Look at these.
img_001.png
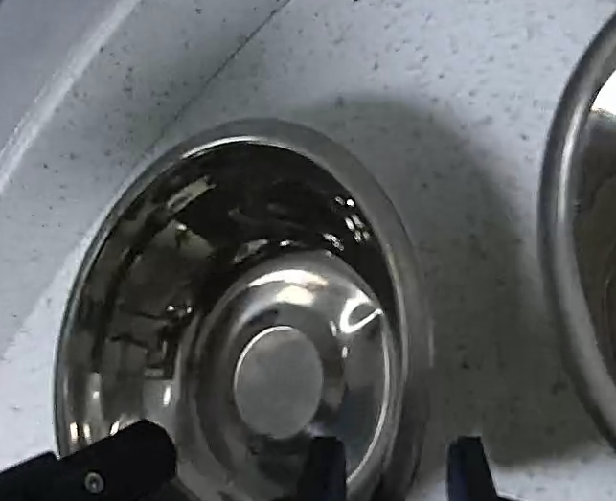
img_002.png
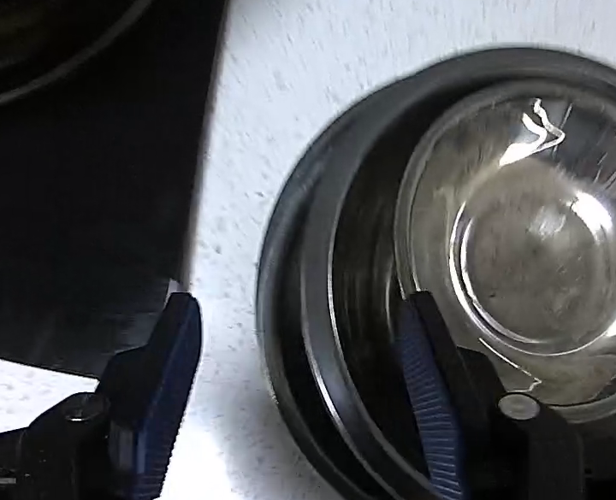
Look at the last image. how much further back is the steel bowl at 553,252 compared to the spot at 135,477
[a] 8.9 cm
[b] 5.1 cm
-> a
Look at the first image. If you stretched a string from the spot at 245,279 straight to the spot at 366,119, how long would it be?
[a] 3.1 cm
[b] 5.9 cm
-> b
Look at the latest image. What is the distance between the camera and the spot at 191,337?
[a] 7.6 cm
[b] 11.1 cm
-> b
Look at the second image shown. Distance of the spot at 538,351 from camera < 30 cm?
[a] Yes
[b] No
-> a
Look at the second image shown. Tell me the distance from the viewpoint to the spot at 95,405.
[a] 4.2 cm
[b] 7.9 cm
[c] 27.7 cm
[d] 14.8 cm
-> b
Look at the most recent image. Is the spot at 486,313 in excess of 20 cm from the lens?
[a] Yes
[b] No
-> b
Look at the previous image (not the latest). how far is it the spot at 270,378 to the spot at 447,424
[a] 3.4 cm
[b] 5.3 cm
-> b
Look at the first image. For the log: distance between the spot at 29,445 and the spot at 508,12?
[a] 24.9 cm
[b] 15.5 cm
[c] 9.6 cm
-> a
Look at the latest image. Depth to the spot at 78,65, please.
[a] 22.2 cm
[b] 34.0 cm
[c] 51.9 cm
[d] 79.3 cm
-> a
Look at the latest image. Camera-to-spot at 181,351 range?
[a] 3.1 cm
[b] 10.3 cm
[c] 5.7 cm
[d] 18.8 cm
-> b
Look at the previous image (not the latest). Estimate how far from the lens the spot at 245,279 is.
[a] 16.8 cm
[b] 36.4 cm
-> a
